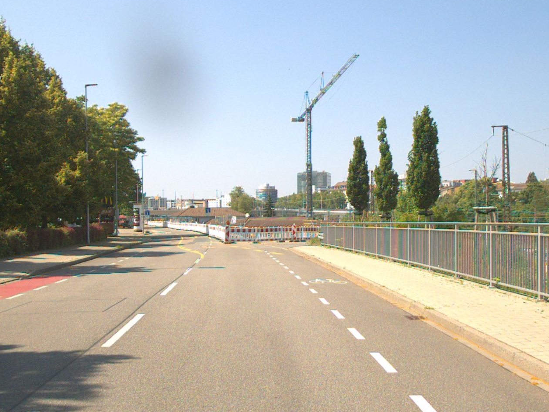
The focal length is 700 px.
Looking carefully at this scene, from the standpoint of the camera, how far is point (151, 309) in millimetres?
12374

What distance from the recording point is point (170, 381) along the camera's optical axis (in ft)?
22.7

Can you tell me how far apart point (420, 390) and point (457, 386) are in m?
0.49

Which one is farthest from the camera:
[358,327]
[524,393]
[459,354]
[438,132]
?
[438,132]

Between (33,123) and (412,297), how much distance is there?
26.4 metres

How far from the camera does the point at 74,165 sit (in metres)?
44.8

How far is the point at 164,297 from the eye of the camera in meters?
14.2

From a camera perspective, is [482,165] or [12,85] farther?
[12,85]

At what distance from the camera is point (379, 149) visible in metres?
34.2

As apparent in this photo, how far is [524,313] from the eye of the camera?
1059 cm

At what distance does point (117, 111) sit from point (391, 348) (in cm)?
7238

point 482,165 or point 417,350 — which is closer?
point 417,350

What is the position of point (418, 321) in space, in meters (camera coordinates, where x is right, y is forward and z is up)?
(2.29, 11.08, -1.74)

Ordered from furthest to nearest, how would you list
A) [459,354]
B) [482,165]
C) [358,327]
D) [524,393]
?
[482,165]
[358,327]
[459,354]
[524,393]

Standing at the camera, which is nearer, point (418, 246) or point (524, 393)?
point (524, 393)

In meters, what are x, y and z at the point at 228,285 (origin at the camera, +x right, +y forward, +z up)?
(-1.12, 17.04, -1.84)

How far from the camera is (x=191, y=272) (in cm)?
2160

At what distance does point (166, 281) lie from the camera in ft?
59.8

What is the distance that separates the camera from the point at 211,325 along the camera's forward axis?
33.9 feet

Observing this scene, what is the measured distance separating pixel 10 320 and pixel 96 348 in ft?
11.6

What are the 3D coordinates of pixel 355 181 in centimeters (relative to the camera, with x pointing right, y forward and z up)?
(476, 4117, 139)

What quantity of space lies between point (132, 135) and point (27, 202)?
43.2 m

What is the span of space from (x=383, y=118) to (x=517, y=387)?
93.1ft
